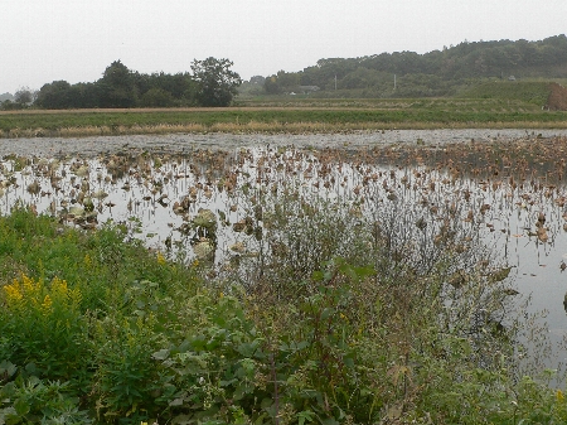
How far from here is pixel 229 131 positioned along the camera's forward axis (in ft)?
106

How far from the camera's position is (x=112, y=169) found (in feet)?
56.2

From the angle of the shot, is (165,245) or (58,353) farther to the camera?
(165,245)

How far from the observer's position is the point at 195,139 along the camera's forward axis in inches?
1106

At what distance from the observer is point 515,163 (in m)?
17.9

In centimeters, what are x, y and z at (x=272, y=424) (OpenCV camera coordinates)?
(-6, 113, 339)

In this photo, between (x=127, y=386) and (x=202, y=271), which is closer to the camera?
(x=127, y=386)

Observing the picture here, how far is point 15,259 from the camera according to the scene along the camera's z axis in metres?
6.45

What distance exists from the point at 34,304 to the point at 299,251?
3685mm

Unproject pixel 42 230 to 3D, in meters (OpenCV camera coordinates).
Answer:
(-3.16, 0.23, 8.38)

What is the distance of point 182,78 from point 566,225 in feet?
155

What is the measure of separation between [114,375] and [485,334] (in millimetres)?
3505

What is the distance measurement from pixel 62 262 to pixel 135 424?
271 centimetres

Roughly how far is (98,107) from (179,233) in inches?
1688

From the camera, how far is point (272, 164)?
17.7 metres

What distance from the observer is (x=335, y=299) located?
12.7 feet

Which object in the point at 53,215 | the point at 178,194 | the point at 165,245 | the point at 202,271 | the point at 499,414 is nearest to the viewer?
the point at 499,414

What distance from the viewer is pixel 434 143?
24.5m

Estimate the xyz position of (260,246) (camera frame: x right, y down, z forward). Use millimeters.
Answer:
(-320, 468, 8746)

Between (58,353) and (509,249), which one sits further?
(509,249)

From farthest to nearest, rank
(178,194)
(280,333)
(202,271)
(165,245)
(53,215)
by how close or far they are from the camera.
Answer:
(178,194), (53,215), (165,245), (202,271), (280,333)

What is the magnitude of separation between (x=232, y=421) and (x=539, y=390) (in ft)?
6.21

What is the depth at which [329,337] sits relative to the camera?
12.7 ft
